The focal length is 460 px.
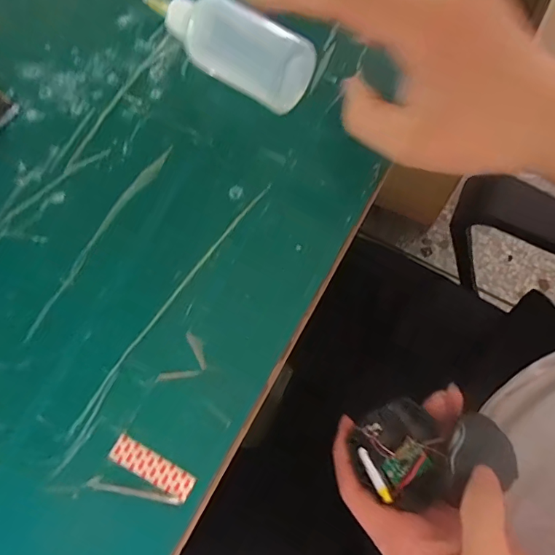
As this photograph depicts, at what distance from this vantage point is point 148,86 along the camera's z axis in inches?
11.81

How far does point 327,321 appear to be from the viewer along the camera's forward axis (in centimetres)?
50.1

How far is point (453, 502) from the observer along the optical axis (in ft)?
0.803

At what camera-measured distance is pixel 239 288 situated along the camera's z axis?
0.253 meters

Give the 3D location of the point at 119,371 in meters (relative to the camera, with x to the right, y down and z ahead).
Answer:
(-0.081, 0.050, 0.242)

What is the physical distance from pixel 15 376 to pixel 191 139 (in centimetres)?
16.2

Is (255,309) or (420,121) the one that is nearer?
(420,121)

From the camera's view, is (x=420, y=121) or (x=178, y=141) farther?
(x=178, y=141)

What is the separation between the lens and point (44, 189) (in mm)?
279

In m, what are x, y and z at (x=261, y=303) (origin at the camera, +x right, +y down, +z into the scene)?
(-0.008, 0.015, 0.251)

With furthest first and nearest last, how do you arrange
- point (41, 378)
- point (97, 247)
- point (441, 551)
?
point (97, 247) → point (41, 378) → point (441, 551)

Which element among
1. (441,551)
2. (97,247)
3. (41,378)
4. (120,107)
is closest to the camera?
(441,551)

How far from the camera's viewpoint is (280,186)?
0.889ft

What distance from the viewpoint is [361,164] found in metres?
0.274

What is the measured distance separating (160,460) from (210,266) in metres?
0.103

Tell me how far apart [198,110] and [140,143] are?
0.040m

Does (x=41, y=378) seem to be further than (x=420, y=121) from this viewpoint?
Yes

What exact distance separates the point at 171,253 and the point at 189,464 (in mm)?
114

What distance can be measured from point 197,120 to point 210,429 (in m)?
0.180

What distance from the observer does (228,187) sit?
0.274 meters

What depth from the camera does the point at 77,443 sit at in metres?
0.228

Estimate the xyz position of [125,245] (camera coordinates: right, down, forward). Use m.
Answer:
(-0.084, -0.016, 0.268)

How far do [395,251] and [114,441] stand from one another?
1.229ft
